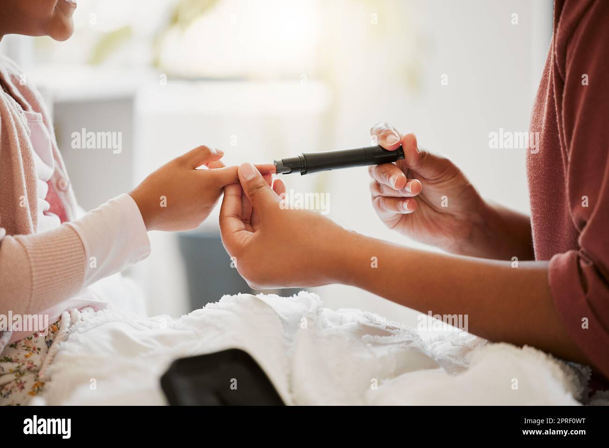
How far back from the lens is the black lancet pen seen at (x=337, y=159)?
568 millimeters
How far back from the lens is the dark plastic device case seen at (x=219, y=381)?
446 millimeters
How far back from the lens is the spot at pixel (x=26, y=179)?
540 millimeters
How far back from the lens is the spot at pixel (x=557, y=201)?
528 millimeters
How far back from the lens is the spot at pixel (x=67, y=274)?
487 millimeters
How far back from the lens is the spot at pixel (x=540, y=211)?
538 millimeters
